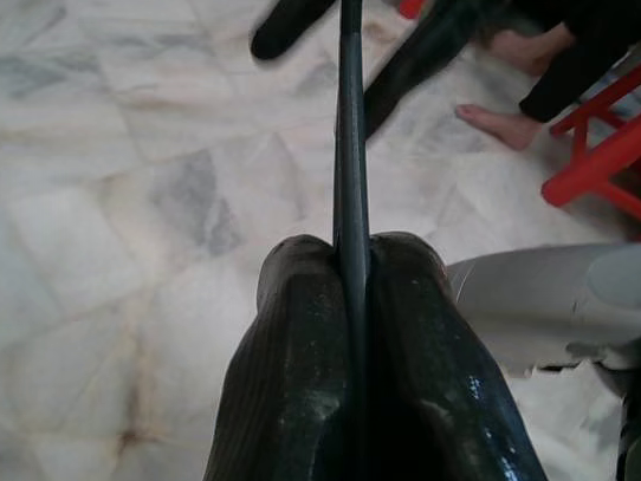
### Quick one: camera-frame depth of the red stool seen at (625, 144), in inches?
46.5 inches

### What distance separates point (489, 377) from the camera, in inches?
2.5 inches

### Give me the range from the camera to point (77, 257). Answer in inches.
33.7 inches

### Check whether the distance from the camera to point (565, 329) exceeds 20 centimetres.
Yes

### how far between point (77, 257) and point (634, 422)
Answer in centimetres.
84.7 centimetres

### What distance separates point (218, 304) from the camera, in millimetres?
894 millimetres

